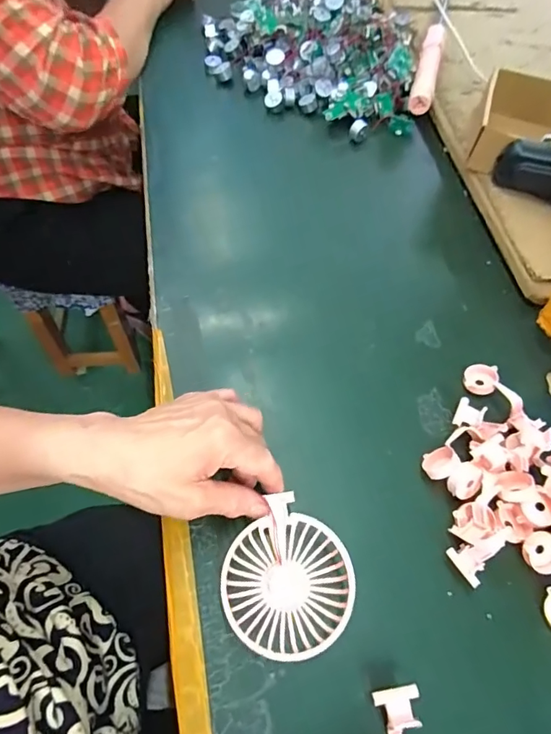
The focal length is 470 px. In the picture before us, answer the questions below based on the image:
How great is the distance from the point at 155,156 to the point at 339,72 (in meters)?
0.283

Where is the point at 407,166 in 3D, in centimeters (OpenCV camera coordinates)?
(16.7, -25.4, 59.5)

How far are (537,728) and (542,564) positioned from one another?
104 millimetres

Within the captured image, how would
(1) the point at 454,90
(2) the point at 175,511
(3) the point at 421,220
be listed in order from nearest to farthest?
(2) the point at 175,511, (3) the point at 421,220, (1) the point at 454,90

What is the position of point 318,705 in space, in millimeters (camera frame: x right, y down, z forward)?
(29, 225, 313)

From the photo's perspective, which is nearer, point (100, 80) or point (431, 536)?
point (431, 536)

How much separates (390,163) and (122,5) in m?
0.417

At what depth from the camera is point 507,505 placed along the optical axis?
376 millimetres

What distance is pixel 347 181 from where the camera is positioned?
574 mm

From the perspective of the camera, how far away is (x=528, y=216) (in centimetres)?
52.1

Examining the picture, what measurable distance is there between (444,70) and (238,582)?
674 mm

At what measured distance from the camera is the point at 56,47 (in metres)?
0.521

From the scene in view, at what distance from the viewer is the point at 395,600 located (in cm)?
34.8

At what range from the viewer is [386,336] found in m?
0.462

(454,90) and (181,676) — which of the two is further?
(454,90)

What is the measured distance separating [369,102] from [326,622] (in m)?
0.601

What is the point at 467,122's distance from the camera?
60.6cm

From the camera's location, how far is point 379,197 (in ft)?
1.873

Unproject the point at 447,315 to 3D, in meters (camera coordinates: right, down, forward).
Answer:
(0.174, -0.052, 0.475)

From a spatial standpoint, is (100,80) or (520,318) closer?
(520,318)

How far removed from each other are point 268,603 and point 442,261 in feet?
1.282

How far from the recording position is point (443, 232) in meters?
0.547

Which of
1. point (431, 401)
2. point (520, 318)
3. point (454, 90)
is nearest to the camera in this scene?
point (431, 401)
